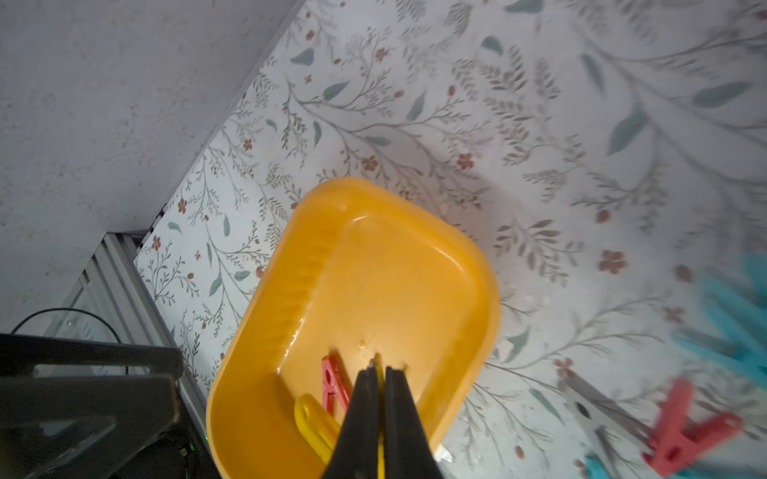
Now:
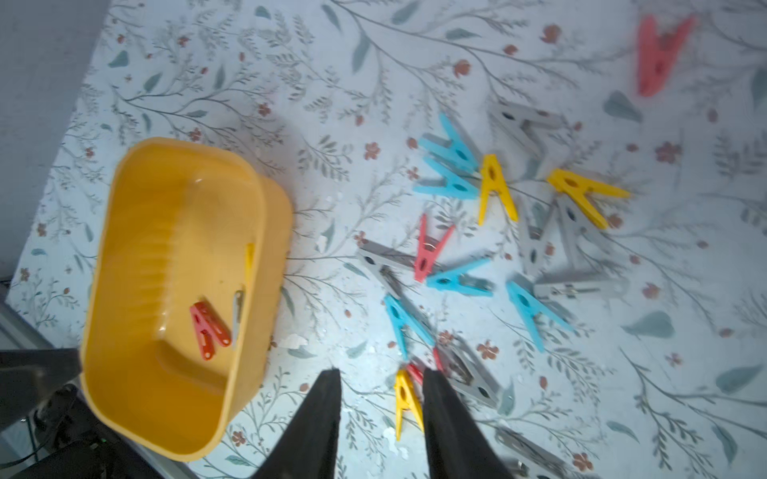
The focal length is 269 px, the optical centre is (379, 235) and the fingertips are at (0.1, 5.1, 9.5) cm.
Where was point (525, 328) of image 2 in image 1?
out of view
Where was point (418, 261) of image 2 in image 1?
[665, 446]
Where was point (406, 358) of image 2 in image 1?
out of view
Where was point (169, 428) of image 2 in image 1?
out of view
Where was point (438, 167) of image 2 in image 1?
[725, 323]
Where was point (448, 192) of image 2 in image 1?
[737, 367]
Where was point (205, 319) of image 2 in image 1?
[336, 380]
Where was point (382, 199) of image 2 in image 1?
[612, 330]
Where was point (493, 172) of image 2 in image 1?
out of view
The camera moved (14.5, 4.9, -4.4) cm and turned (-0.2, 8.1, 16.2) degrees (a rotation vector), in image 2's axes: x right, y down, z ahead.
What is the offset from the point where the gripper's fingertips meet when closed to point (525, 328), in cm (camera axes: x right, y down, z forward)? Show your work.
Match in image 1: out of view, so can't triangulate
Depth ≈ 22.7 cm
Right of the camera ≈ 12.3 cm
Down from the camera ≈ 7.3 cm
Offset = (right, down, depth) − fingertips = (12.3, 7.3, 22.7) − (0.1, 5.1, 9.5) = (12.2, 2.2, 13.2) cm
Would the fingertips close on that exact spot? no
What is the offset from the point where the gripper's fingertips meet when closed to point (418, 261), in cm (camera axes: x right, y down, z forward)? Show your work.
Match in image 1: (665, 446)
Lens distortion: small
Without the rotation = (665, 446) rotated by (0.2, -8.1, -16.2) degrees = (632, 345)
Disparity in x = 632 − 418 = 214 px
Pixels from centre = 632 − 379 = 253 px
Depth = (focal length × move right − pixels from centre × move ahead) / disparity = (269 × 14.5 − 253 × (-4.4)) / 214 = (3900.5 − (-1113.2)) / 214 = 5013.7 / 214 = 23.4 cm
Right of the camera ≈ 3.4 cm
Down from the camera ≈ 2.1 cm
Offset = (right, down, depth) − fingertips = (3.4, 2.1, 23.4) − (0.1, 5.1, 9.5) = (3.3, -3.0, 13.9) cm
Would the fingertips close on that exact spot? no
